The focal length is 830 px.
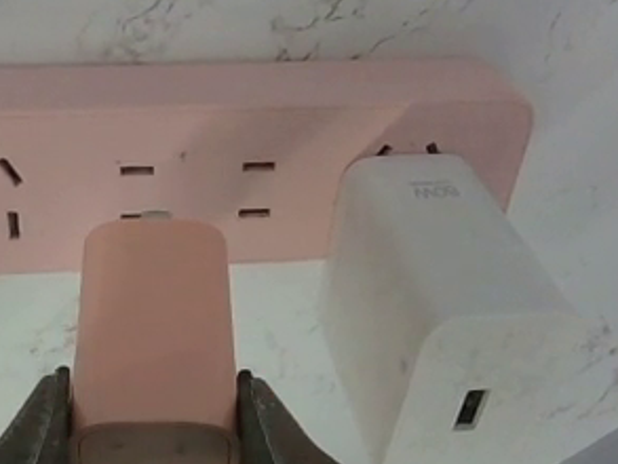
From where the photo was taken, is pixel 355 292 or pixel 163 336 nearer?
pixel 163 336

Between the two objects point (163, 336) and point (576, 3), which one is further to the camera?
point (576, 3)

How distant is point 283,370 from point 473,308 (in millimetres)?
123

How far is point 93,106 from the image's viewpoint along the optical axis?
0.174 m

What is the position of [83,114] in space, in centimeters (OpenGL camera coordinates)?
(-4.8, 2.5, -17.3)

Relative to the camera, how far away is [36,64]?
0.627 ft

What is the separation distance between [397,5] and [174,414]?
0.124 m

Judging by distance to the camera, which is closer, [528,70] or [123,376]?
[123,376]

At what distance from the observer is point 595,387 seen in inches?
12.34

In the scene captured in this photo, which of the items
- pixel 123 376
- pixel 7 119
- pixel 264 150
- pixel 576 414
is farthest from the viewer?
pixel 576 414

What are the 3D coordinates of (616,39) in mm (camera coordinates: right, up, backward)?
(77, 49, -229)

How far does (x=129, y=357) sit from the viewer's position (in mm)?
132

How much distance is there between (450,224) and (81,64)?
9.3 centimetres

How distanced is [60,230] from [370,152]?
2.92 inches

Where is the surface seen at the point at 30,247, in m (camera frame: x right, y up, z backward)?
(-0.066, -0.004, -0.188)

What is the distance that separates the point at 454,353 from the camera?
16.0 centimetres

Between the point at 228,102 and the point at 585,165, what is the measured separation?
0.118 m

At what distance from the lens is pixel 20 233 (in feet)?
0.606

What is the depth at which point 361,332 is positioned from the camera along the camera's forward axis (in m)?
0.185

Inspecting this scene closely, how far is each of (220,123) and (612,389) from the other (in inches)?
7.95

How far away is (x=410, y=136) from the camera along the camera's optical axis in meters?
0.198

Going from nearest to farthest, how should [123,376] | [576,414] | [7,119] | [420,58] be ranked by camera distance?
[123,376]
[7,119]
[420,58]
[576,414]

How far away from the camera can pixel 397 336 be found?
16.7cm
